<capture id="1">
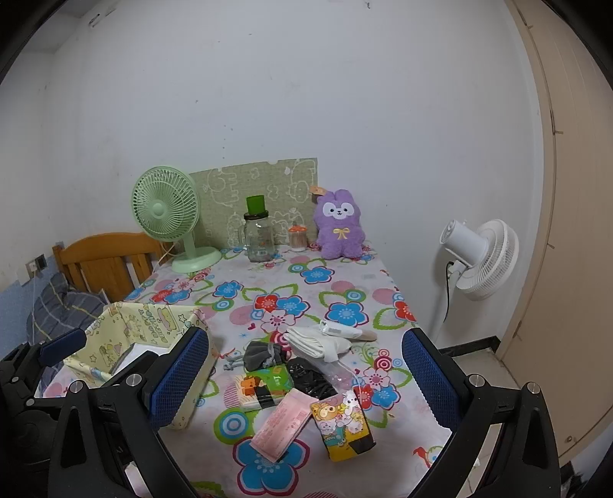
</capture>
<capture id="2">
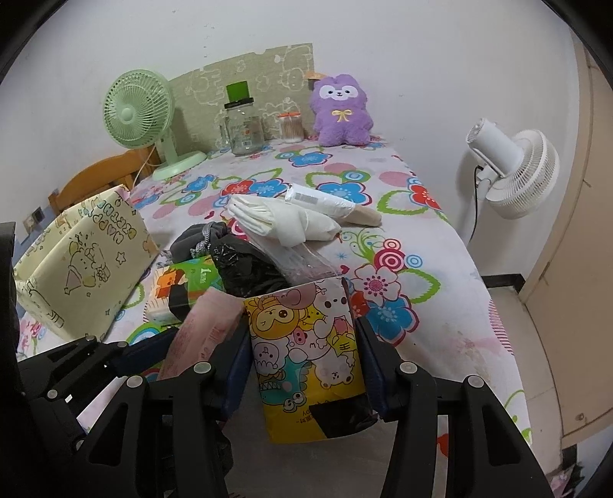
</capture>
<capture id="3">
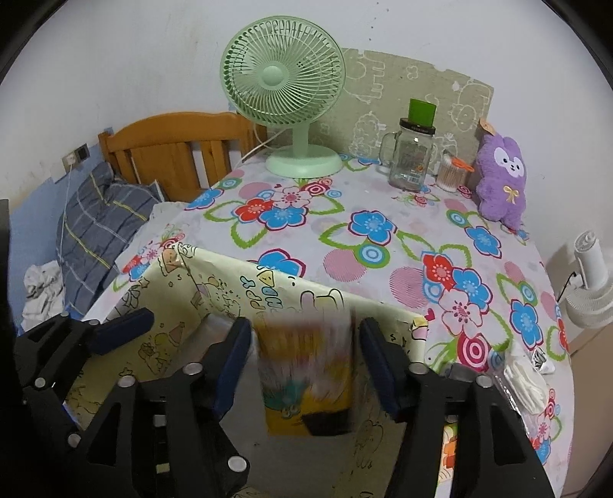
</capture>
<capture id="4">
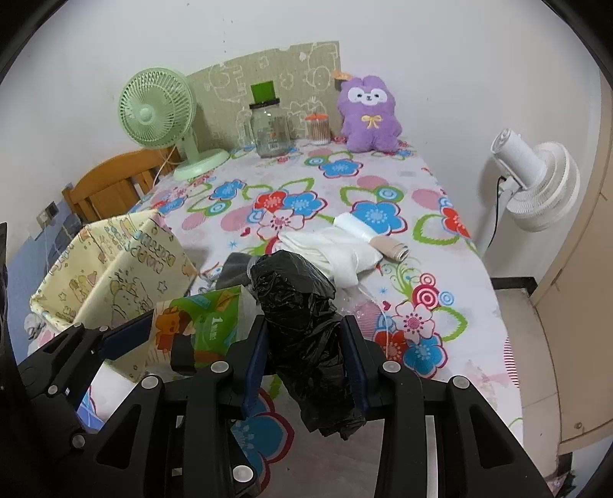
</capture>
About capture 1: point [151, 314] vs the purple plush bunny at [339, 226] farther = purple plush bunny at [339, 226]
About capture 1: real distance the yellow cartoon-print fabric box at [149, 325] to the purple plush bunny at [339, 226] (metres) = 0.525
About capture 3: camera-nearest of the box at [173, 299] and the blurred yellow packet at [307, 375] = blurred yellow packet
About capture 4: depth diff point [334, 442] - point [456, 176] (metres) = -0.464
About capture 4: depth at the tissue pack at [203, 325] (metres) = 0.129
